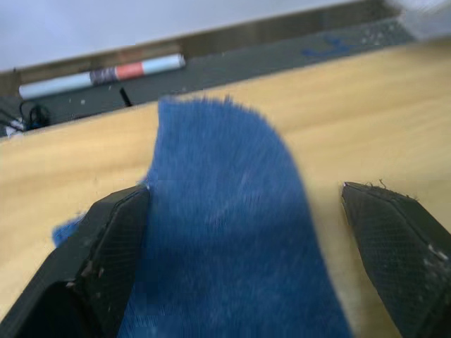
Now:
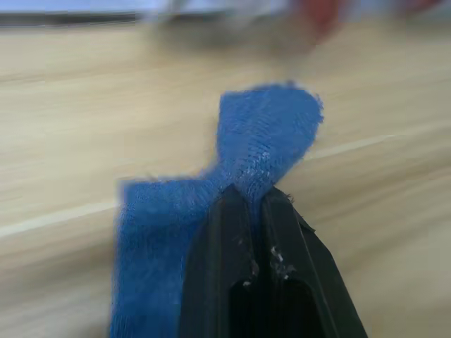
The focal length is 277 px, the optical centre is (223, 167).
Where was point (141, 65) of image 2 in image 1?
[394, 105]
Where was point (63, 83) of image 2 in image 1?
[315, 134]
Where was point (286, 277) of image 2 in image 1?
on the gripper
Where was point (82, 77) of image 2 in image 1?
[334, 125]
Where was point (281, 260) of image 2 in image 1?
on the gripper
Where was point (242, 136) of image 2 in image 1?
moved
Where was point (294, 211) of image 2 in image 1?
on the gripper
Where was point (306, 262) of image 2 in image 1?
on the gripper
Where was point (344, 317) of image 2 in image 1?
on the gripper
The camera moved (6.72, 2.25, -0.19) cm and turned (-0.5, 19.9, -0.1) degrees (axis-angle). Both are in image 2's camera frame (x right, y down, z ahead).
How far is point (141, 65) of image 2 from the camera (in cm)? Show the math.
In image 1: (394, 105)
Lens distortion: small
With the camera's turn undone = (394, 105) rotated by (0.5, -19.9, 0.1) degrees = (281, 111)
Disparity in x = 281 - 141 = 140 px
Pixels from centre = 281 - 223 = 58 px
Depth = (focal length * move right - pixels from centre * move ahead) / disparity = (277 * 6.72 - 58 * (-0.19)) / 140 = (1861.44 - (-11.02)) / 140 = 1872.46 / 140 = 13.4 cm
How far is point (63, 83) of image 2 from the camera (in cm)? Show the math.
In image 1: (315, 134)
Lens distortion: small
With the camera's turn undone = (315, 134) rotated by (0.5, -19.9, 0.1) degrees = (216, 133)
Disparity in x = 216 - 63 = 153 px
Pixels from centre = 216 - 223 = -7 px
Depth = (focal length * move right - pixels from centre * move ahead) / disparity = (277 * 6.72 - (-7) * (-0.19)) / 153 = (1861.44 - 1.33) / 153 = 1860.11 / 153 = 12.2 cm
